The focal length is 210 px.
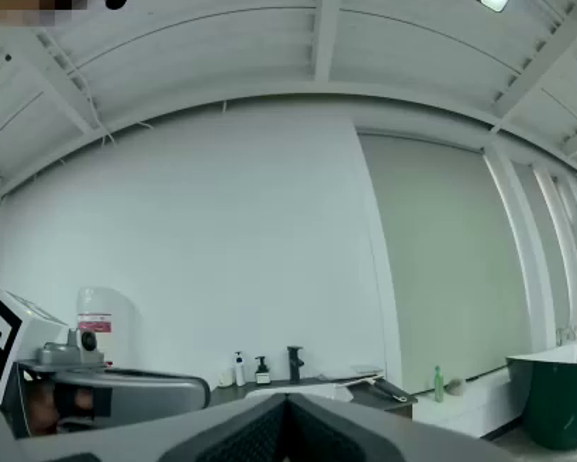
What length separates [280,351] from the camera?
0.975 meters

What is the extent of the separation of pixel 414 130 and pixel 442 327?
175.3 cm

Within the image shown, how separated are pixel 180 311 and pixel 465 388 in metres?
1.917

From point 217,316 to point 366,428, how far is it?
1142mm

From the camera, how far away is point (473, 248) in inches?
57.04

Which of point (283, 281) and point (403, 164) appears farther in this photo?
point (403, 164)

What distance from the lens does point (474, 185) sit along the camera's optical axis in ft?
5.631

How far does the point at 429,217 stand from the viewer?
1.529 m

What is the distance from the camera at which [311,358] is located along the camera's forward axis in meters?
0.961

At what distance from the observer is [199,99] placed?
156.2 cm

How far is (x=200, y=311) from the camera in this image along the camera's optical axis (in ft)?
3.453

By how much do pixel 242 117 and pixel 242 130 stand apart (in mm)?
152

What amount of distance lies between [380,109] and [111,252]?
7.686 feet

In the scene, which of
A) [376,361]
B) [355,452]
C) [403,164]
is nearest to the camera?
[355,452]

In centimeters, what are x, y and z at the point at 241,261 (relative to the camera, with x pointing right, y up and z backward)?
(-26.4, -16.4, -117.0)

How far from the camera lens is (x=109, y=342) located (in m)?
0.832

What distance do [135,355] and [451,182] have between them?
274.1 centimetres

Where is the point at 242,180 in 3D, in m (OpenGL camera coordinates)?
(-0.290, 0.327, -1.387)

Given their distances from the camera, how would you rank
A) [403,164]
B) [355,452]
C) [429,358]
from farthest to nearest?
[403,164]
[429,358]
[355,452]

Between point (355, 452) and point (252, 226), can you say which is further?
point (252, 226)

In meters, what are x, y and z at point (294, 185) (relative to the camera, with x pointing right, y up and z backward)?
(0.040, 0.290, -1.374)

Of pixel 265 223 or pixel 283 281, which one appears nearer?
pixel 283 281

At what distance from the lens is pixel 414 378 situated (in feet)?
3.512
